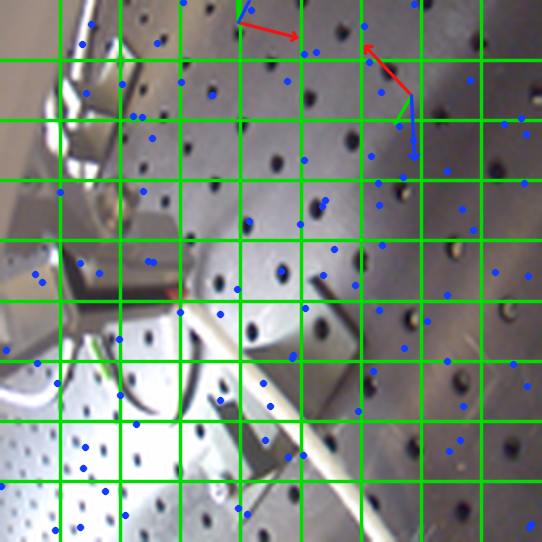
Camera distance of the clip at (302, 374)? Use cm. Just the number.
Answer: 18.8
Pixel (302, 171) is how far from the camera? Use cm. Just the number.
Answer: 19.6
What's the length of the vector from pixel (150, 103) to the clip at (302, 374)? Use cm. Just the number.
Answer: 15.5
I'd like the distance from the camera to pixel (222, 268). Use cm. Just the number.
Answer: 22.1
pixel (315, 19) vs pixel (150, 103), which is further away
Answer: pixel (150, 103)
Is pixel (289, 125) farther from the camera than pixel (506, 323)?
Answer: yes
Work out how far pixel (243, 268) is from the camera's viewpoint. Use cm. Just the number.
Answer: 21.3
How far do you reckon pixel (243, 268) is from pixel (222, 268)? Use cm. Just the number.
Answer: 1.3
